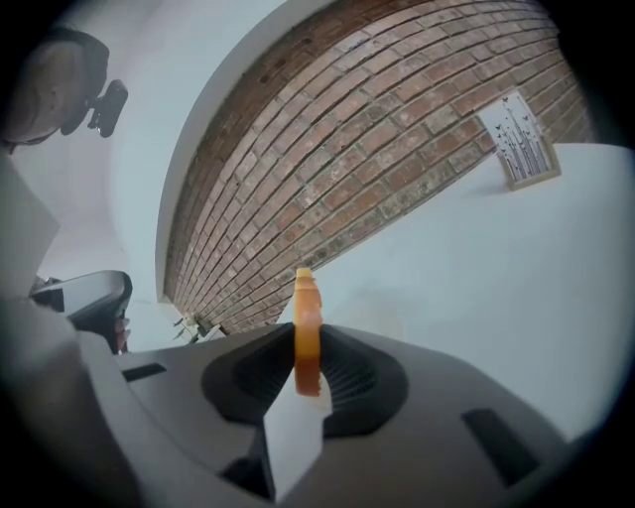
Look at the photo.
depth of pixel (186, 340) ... 1050 millimeters
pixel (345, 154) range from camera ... 357 millimeters
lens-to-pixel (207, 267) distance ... 746 millimeters
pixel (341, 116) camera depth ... 315 millimeters
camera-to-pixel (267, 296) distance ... 678 millimeters
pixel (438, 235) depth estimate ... 230 millimeters
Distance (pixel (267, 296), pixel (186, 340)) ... 1259 millimeters
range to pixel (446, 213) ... 245 millimeters
